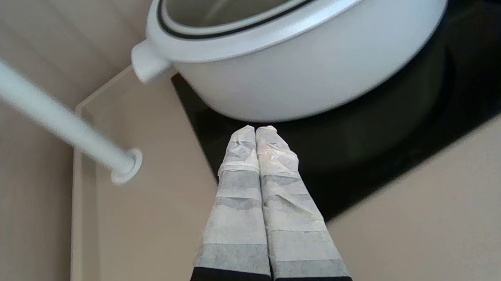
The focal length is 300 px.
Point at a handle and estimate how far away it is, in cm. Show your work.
Position in the image: (149, 63)
Edge pixels: (136, 45), (158, 75)
Size in pixels = sqrt((158 - 136)**2 + (75 - 45)**2) = 37 px
Physical size ~ 4.8 cm
Depth = focal length * physical size / size in pixels = 300 * 4.8 / 37 = 38.9 cm
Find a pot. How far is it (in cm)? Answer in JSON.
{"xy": [279, 58], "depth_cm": 25.6}
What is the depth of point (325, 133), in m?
0.304
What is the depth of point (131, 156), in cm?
43.0
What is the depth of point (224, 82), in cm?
29.6
